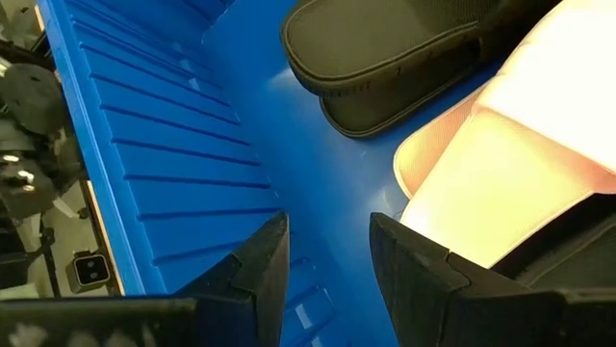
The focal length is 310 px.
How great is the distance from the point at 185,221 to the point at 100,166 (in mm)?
68

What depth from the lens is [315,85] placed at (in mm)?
229

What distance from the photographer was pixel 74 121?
23.0 centimetres

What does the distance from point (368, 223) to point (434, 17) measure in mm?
195

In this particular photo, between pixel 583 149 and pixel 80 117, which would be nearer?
pixel 583 149

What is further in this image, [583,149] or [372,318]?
[372,318]

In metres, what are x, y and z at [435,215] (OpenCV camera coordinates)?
(0.101, 0.034, 0.245)

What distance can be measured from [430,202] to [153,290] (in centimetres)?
20.4

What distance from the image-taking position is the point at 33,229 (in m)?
2.080

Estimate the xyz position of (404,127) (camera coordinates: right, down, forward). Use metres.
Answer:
(0.099, -0.044, 0.314)

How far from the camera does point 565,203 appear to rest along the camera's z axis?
7.98 inches

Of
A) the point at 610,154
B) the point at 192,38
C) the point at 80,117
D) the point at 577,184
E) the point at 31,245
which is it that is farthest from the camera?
the point at 31,245

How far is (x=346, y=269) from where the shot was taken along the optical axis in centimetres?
32.9

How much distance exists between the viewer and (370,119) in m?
0.299

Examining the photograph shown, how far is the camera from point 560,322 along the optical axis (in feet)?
0.125

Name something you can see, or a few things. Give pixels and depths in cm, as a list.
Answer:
- black slide (386, 48): 22.2 cm

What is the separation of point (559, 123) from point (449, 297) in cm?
17.4

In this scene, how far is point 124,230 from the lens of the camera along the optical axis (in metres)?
0.195
